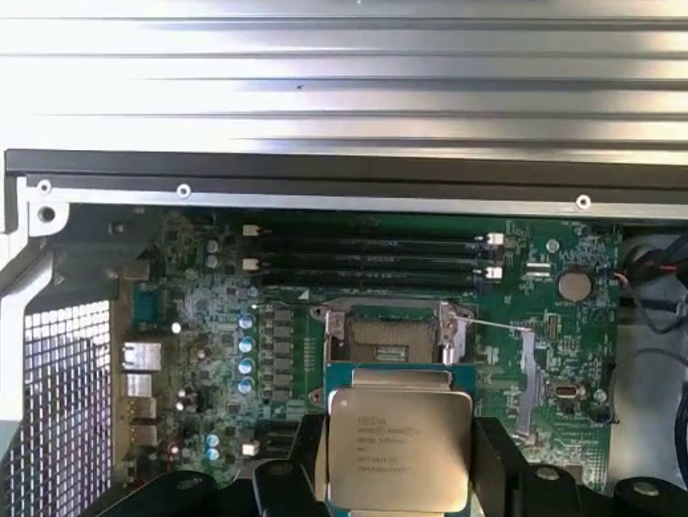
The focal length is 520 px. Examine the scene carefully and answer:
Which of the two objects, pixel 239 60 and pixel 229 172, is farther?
pixel 239 60

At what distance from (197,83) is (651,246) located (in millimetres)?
321

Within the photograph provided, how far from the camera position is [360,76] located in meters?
0.351

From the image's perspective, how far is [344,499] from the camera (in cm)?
14.2

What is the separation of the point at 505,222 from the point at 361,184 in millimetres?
176

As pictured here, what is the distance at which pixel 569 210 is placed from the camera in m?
0.182

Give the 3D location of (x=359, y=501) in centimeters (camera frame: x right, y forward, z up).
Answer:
(0.4, 14.2, -6.8)

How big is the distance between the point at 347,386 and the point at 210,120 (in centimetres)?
26.5

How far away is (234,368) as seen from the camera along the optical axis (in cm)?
33.9

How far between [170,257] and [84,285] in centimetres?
8.5

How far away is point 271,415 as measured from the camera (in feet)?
1.111

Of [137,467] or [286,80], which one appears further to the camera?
[286,80]

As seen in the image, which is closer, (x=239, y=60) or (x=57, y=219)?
(x=57, y=219)

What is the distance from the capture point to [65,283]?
0.232m

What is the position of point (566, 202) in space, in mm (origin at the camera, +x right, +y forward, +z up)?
(78, 182, 19)

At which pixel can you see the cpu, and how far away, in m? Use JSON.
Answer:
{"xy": [400, 464], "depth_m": 0.141}

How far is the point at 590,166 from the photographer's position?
0.180 metres

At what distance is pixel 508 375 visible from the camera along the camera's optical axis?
333mm
